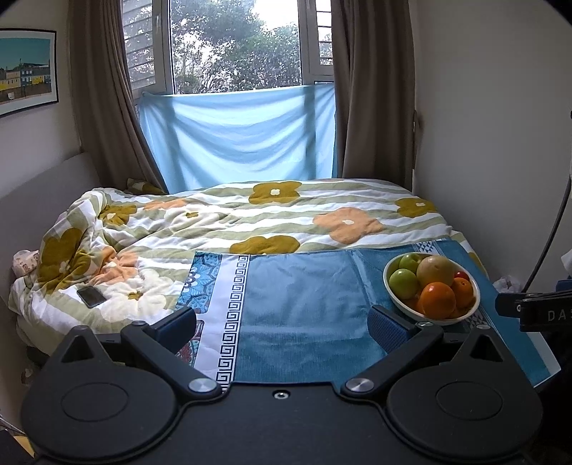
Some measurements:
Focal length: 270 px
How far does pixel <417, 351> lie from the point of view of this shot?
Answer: 7.6 centimetres
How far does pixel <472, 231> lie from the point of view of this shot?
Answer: 106.5 centimetres
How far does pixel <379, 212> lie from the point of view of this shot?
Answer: 118.3 centimetres
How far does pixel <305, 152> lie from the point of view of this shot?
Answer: 174.9 centimetres
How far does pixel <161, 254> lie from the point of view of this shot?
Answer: 100.4 centimetres
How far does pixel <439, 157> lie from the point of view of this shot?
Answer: 126.0 centimetres
